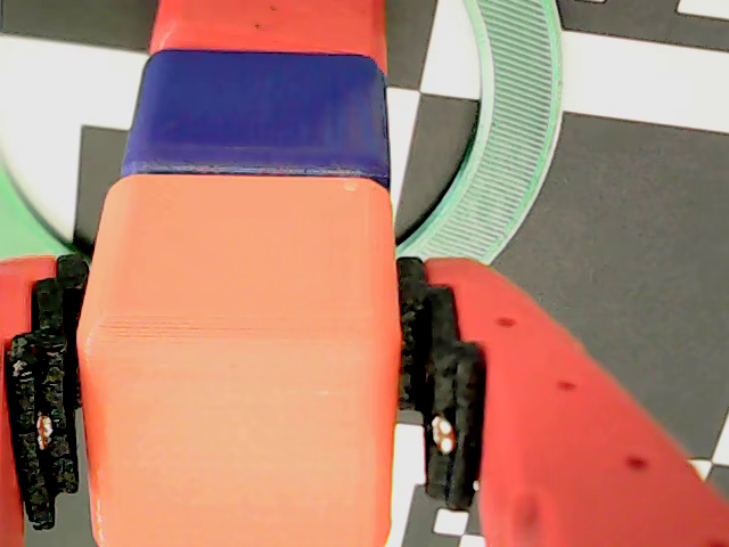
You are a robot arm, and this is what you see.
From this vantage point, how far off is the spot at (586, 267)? 8.5 cm
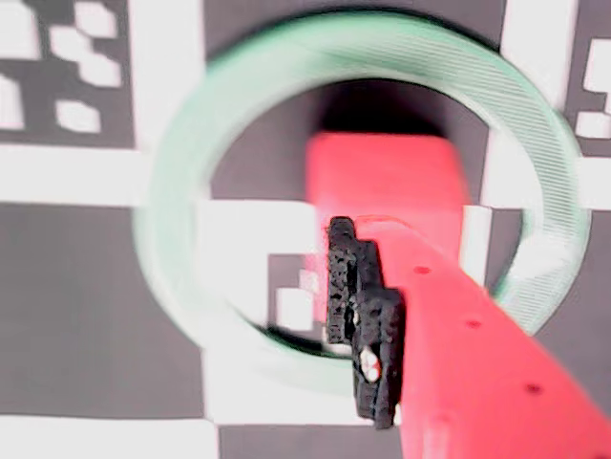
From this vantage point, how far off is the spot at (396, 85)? 14.3 cm
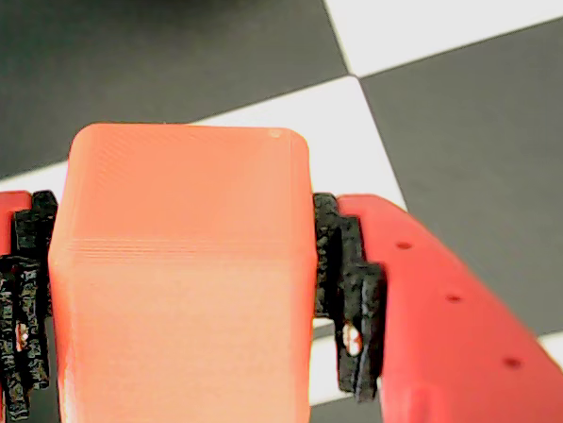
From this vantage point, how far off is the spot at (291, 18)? 26.3 cm
